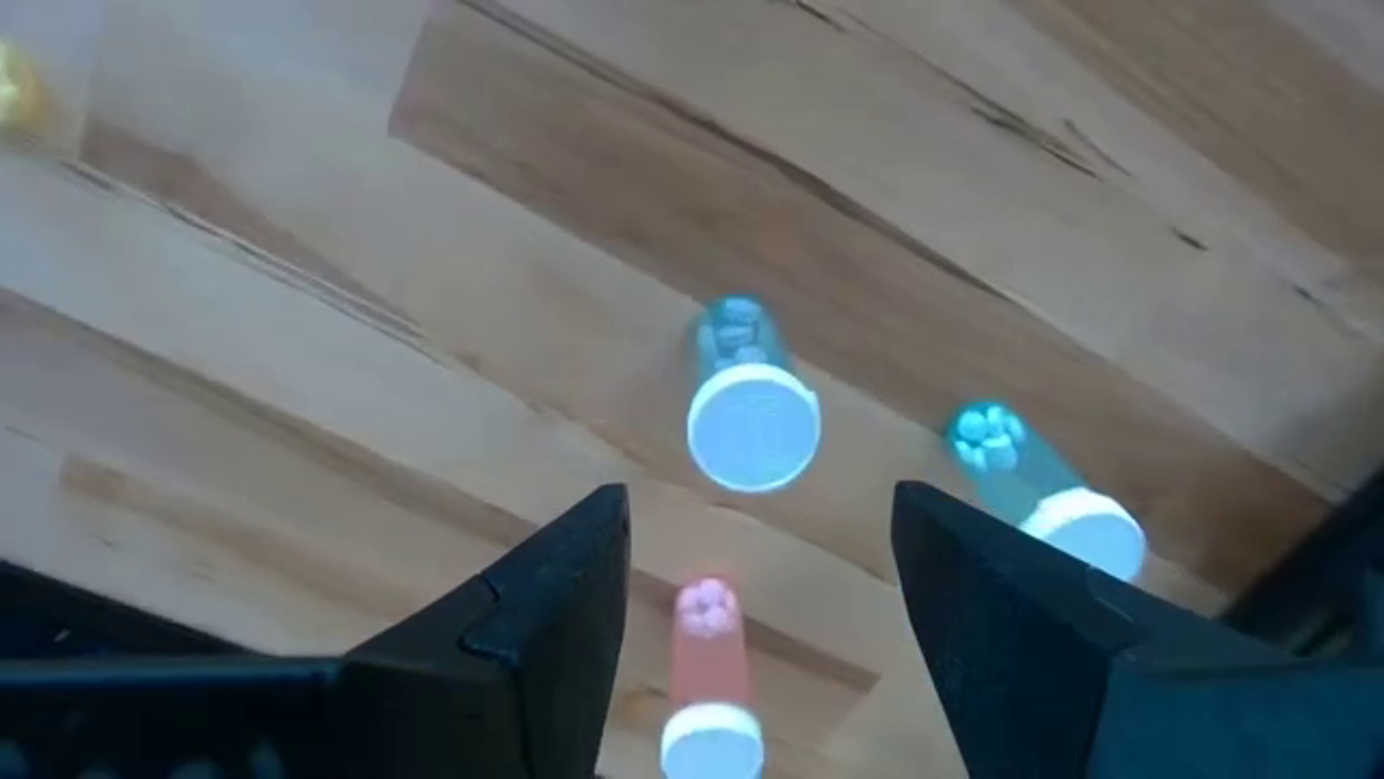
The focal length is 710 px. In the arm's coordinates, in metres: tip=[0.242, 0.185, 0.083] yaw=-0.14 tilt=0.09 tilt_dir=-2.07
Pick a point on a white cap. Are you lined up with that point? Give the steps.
White cap: pixel (757, 412)
Spot straight below the gripper: (762, 412)
Gap right in the image ≈ -0.001 m
Gap up in the image ≈ 0.000 m
Image right, in the arm's axes = (cos(yaw), sin(yaw)) = (cos(-0.14), sin(-0.14)) = (0.990, -0.140)
Image up, in the arm's axes = (-sin(yaw), cos(yaw)) = (0.140, 0.990)
Move = gap right × image right + gap up × image up = -0.001 × (0.990, -0.140) + 0.000 × (0.140, 0.990) = (-0.001, 0.000) m
Goal = tip + move = (0.242, 0.185) + (-0.001, 0.000) = (0.241, 0.185) m
Length of the move = √((-0.001)² + 0.000²) = 0.001 m
Lined up (within 0.02 m)? 0.001 < 0.02, so yes
